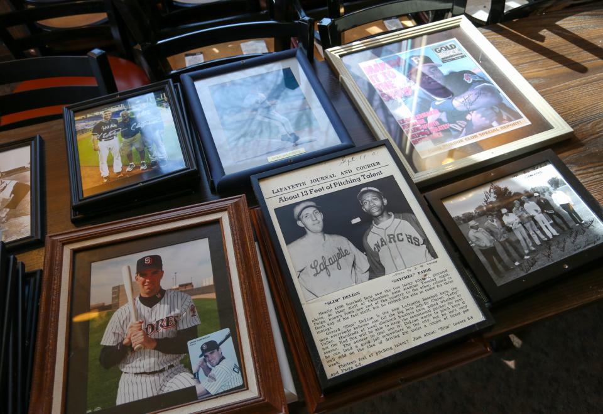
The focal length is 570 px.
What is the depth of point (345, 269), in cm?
80.5
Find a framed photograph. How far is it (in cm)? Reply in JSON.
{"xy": [444, 98], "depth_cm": 102.9}
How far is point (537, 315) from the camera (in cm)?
81.6
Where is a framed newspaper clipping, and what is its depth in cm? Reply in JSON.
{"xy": [363, 262], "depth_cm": 81.1}
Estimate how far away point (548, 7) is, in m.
1.24
